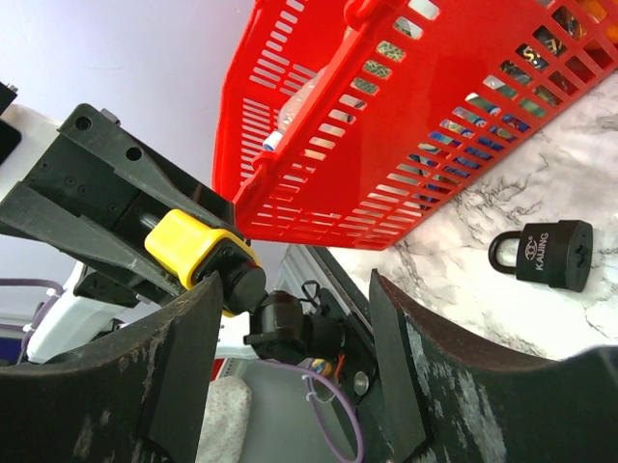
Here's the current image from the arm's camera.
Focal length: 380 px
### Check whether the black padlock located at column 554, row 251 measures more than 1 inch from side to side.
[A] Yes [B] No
[A] Yes

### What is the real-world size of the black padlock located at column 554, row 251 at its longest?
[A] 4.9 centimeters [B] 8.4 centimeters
[B] 8.4 centimeters

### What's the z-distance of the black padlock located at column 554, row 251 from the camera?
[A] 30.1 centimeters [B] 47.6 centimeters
[A] 30.1 centimeters

